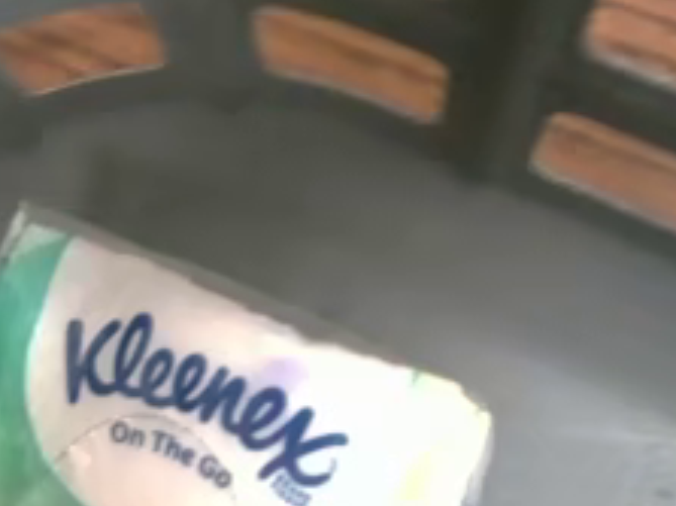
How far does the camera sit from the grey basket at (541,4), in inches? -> 3.0 inches
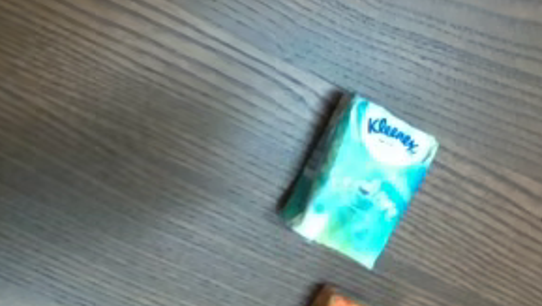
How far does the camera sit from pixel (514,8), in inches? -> 13.1 inches
